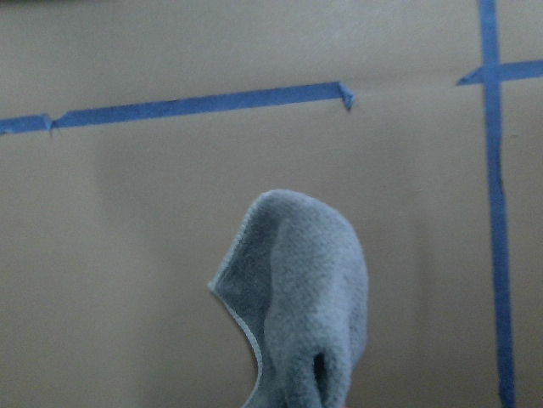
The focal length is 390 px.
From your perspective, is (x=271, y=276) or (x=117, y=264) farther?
(x=117, y=264)

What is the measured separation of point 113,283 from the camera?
247mm

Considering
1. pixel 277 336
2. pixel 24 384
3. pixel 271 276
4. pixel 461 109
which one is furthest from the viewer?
pixel 24 384

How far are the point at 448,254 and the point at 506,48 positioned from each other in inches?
4.92

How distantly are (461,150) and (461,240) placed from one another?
5.4 centimetres

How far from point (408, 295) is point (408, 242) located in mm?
32

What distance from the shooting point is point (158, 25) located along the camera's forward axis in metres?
0.236

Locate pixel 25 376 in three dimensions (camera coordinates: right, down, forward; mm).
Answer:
(-160, 113, 252)

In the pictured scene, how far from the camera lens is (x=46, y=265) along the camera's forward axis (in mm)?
248

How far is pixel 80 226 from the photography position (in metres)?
0.246

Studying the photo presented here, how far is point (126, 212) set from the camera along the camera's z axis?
9.60 inches

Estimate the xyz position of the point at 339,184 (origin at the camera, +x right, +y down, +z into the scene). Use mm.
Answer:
(41, -11, 237)

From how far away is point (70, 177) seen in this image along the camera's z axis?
244mm

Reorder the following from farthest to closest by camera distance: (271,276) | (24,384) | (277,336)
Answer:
(24,384) > (271,276) > (277,336)

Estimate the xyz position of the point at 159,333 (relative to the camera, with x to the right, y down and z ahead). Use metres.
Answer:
(-0.071, 0.082, 0.247)

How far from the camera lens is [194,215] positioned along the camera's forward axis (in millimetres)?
242

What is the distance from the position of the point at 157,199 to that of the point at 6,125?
106mm

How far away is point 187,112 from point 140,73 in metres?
0.037

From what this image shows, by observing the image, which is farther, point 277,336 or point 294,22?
point 294,22

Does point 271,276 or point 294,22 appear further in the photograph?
point 294,22

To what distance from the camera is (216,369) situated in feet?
0.808

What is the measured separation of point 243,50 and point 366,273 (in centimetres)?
15.3

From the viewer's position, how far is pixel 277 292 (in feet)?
0.578
